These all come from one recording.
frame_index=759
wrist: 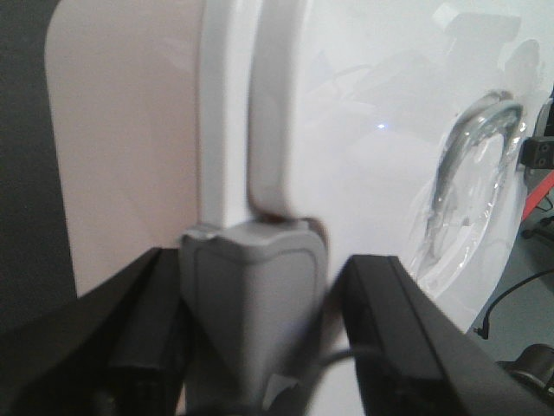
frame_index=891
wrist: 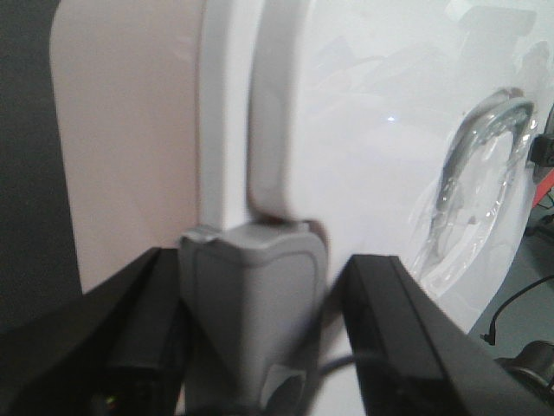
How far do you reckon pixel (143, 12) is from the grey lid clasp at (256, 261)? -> 2.2 in
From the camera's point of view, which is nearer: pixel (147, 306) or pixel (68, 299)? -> Pixel (147, 306)
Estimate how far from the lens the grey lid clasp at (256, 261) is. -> 3.2 in
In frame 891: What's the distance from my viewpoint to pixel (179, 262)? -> 3.7 in
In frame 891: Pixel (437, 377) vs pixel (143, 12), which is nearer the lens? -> Pixel (437, 377)
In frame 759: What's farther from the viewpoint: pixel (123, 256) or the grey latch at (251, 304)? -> Pixel (123, 256)
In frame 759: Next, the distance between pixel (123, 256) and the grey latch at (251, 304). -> 2.1 in
